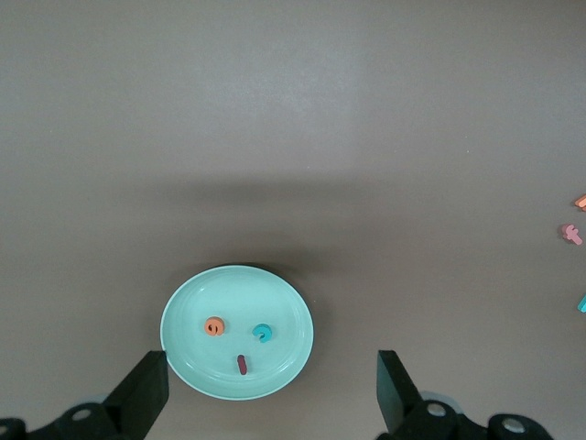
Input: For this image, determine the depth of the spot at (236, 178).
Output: 43.6 centimetres.
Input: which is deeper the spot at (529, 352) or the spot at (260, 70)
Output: The spot at (529, 352).
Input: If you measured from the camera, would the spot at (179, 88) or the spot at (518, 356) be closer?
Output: The spot at (179, 88).
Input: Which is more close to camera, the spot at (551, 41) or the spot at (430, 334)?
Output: The spot at (551, 41).
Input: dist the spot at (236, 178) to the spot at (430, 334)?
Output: 34.6 centimetres.
